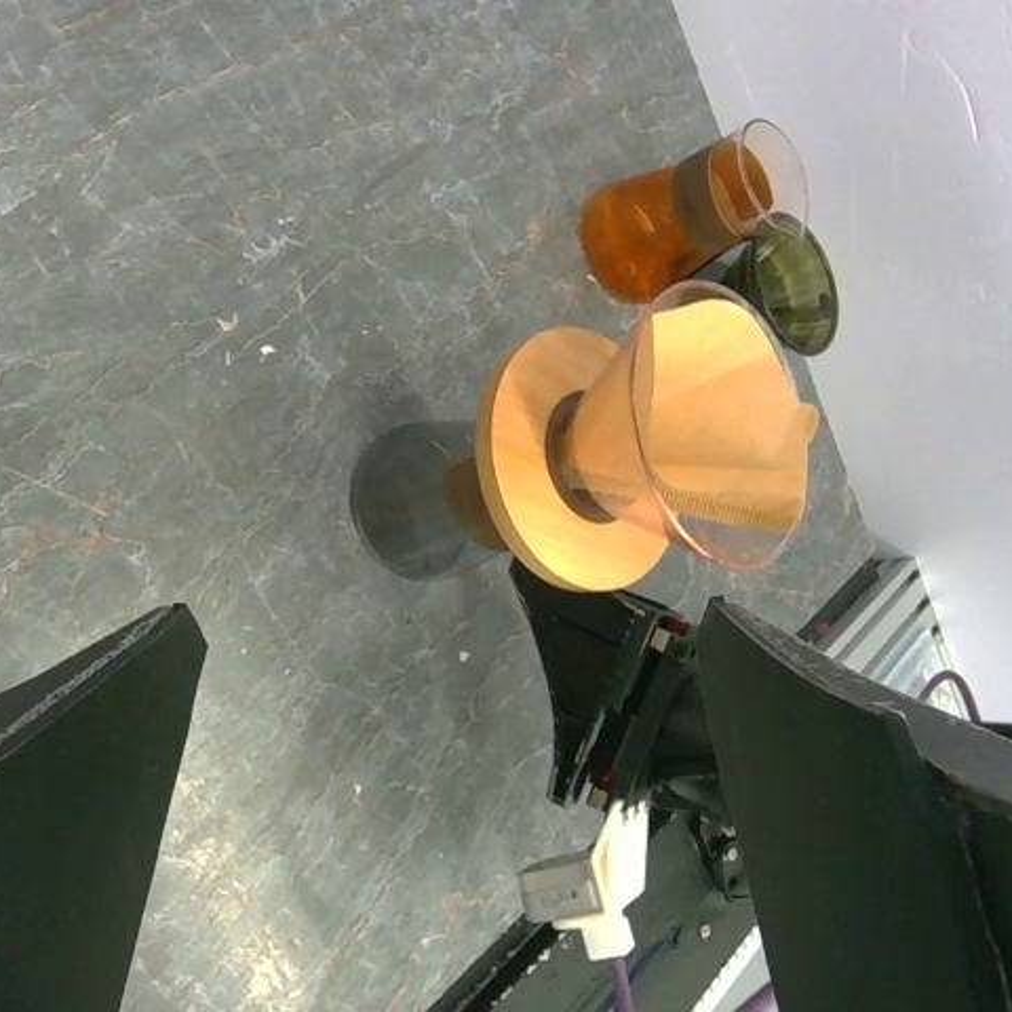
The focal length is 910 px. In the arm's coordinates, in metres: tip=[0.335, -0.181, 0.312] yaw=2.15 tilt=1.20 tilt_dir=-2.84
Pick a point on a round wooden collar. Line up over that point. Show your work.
Round wooden collar: pixel (582, 553)
Spot straight below the gripper: (34, 682)
Gap right in the image ≈ 0.188 m
Gap up in the image ≈ 0.056 m
Image right, in the arm's axes = (cos(yaw), sin(yaw)) = (cos(2.15), sin(2.15)) = (-0.547, 0.837)
Image up, in the arm's axes = (-sin(yaw), cos(yaw)) = (-0.837, -0.547)
Move = gap right * image right + gap up * image up = 0.188 * (-0.547, 0.837) + 0.056 * (-0.837, -0.547) = (-0.150, 0.127) m
Goal = tip + move = (0.335, -0.181) + (-0.150, 0.127) = (0.185, -0.054) m
Length of the move = sqrt((-0.150)^2 + 0.127^2) = 0.197 m
Lined up to begin with (within 0.02 m)? 0.197 >= 0.02, so no
